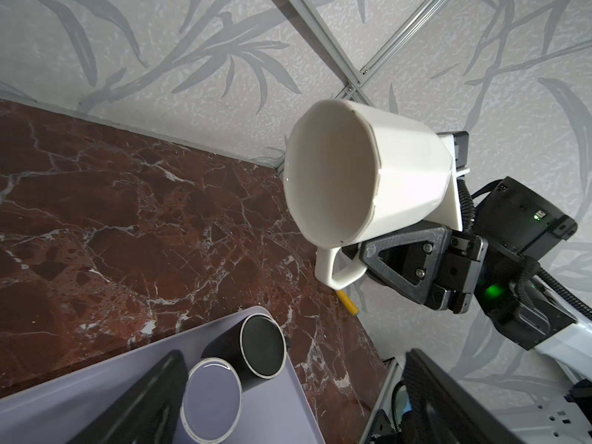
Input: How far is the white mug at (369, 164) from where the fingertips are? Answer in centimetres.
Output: About 9.5 centimetres straight-line.
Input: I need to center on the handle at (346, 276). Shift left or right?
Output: I'd say right.
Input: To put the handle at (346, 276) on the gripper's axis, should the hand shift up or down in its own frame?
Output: In the tool frame, the vertical direction toward the handle at (346, 276) is down.
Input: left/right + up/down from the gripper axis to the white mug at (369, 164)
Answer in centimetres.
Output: Move the gripper 4.0 centimetres right and 5.4 centimetres up.
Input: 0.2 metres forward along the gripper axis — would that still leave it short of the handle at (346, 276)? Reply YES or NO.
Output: NO
